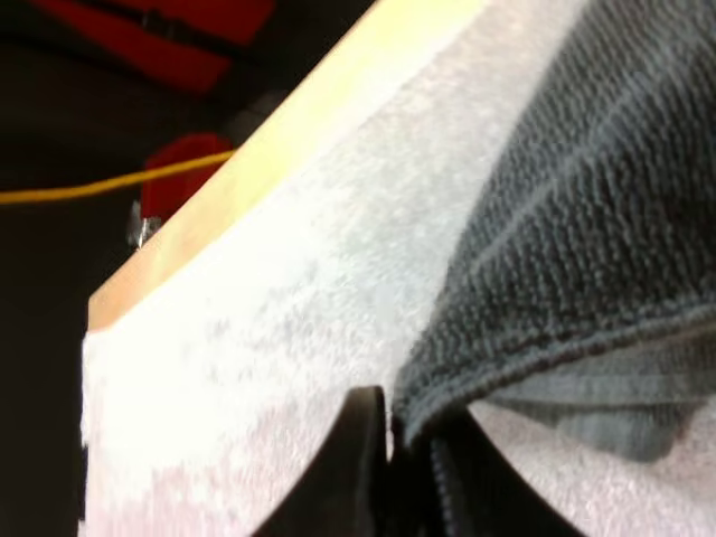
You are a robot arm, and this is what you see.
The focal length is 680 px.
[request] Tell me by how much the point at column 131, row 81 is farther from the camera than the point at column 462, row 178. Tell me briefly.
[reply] It's 1.20 m farther away.
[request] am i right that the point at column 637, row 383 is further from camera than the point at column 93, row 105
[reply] No
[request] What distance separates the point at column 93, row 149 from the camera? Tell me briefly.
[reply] Approximately 1.46 m.
